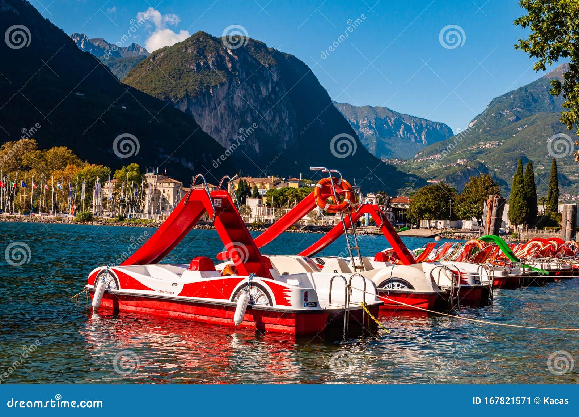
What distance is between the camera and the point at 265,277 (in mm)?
16125

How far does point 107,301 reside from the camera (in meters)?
18.2

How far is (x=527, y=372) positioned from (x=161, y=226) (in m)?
11.5

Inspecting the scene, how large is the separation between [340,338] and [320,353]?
76.2 inches

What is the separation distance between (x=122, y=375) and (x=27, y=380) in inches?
68.6

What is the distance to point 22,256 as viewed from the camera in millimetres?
39562

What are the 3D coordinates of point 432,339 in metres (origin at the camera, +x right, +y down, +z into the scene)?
(4.21, 3.84, 15.87)

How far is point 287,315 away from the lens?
47.4 feet

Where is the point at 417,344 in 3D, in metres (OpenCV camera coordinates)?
(3.57, 3.79, 15.02)

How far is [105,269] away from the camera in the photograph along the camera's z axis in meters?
18.5

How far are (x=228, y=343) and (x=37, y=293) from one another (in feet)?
38.8

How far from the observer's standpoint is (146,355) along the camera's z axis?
496 inches

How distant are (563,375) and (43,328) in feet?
44.4

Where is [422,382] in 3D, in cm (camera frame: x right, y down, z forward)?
(275, 360, 1119)

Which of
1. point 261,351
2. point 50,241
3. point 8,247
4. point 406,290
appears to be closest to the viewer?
point 261,351

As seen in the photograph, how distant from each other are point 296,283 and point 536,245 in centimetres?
3075

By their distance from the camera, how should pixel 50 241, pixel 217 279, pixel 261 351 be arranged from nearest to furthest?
pixel 261 351, pixel 217 279, pixel 50 241

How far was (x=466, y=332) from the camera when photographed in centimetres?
1705

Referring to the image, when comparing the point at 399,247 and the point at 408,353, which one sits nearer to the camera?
the point at 408,353

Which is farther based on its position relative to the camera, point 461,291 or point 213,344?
point 461,291

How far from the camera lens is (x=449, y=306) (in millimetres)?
21500

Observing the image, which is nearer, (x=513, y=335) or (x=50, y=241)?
(x=513, y=335)

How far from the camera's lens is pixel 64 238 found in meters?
69.0
